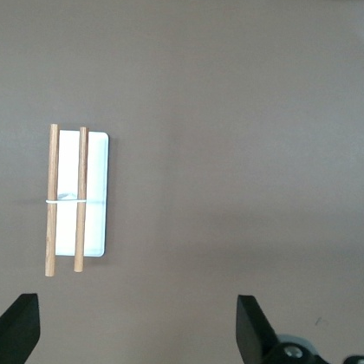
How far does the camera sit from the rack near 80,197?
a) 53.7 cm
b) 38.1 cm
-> a
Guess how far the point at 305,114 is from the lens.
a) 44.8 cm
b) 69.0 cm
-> b
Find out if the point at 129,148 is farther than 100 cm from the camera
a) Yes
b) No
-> b
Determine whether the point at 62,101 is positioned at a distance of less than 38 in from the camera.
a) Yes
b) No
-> a
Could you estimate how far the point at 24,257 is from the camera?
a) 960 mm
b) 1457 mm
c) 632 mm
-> c
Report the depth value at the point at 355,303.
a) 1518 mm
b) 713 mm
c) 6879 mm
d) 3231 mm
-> b
